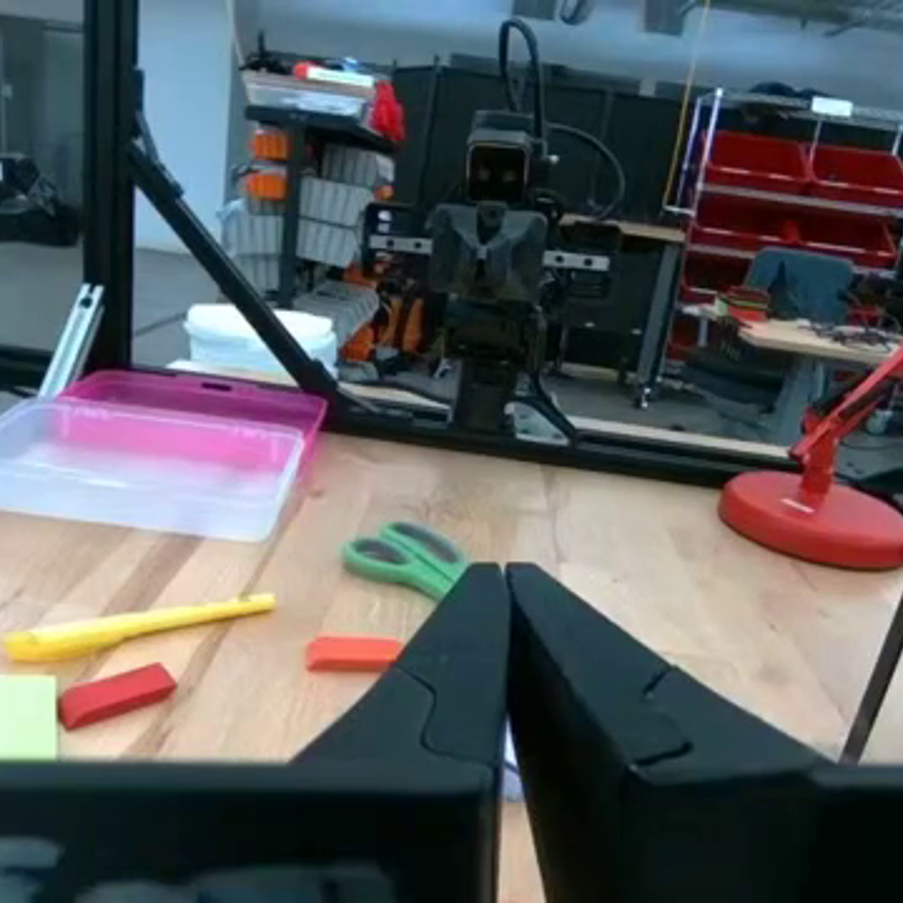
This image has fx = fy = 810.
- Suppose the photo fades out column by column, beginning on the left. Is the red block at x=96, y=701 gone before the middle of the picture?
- Yes
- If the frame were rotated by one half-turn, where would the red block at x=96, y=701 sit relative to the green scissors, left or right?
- Right
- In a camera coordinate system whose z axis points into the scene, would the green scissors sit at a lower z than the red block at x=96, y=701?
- No
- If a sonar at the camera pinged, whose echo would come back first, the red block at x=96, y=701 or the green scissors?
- The red block
